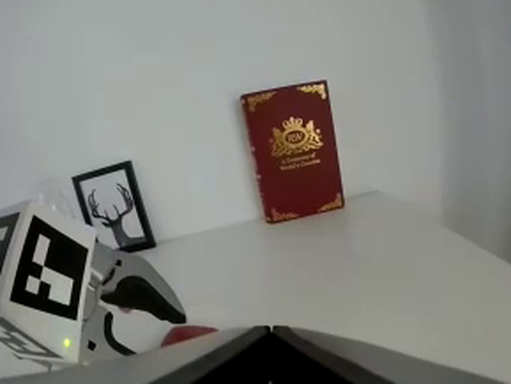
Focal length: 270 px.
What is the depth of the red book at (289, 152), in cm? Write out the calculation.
Physical size ≈ 17.0 cm
Endpoints: (255, 159), (335, 144)
Size in the image = √((335 - 255)² + (159 - 144)²) = 81 px
Distance from the camera = focal length · physical size / size in the image = 270 · 17.0 / 81 = 56.7 cm
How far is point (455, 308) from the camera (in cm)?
24.6
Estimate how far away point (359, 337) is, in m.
0.246
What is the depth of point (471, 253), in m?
0.329
